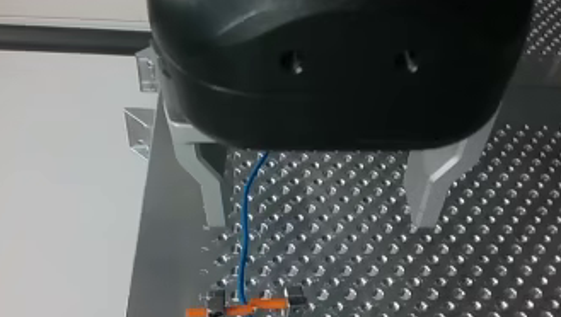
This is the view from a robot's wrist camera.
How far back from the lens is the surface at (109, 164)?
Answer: 45.6 cm
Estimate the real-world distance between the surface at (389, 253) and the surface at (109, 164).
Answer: 25.1 cm
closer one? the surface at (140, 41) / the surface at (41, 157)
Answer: the surface at (41, 157)
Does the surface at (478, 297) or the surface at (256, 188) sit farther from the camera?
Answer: the surface at (256, 188)
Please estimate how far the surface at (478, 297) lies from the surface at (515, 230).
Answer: 8.1 cm
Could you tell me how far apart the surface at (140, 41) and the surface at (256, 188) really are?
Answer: 28.8 cm
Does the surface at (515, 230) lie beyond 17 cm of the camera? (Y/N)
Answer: Y
